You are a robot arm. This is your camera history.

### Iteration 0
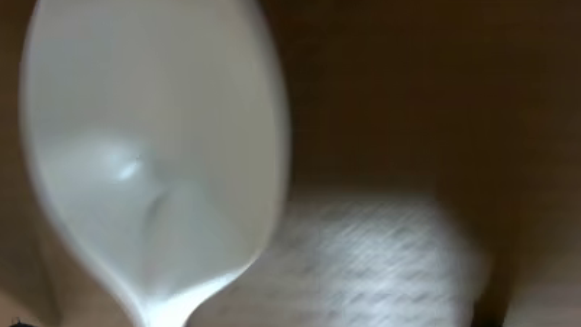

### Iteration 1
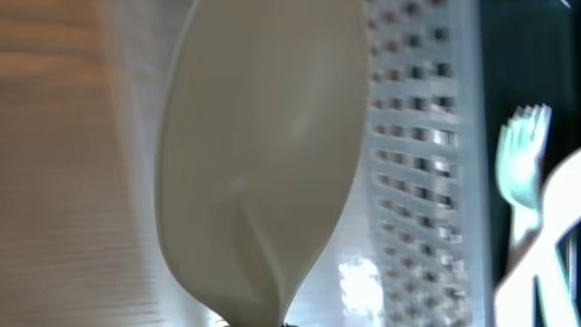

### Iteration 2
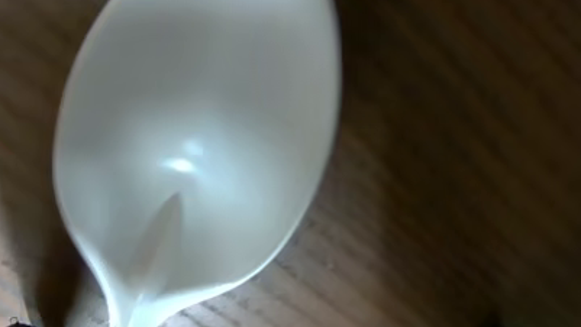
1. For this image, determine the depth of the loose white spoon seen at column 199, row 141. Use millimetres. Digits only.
71
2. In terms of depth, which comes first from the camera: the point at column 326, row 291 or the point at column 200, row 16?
point at column 200, row 16
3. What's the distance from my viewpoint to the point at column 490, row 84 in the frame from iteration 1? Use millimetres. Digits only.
275
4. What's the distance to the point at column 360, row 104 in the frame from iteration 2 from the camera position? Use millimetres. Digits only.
76
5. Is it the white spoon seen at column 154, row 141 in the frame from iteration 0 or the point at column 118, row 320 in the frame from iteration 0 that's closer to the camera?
white spoon seen at column 154, row 141 in the frame from iteration 0
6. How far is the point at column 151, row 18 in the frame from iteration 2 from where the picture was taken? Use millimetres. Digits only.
61
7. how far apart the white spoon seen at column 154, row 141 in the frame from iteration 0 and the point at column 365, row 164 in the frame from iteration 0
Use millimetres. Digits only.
35
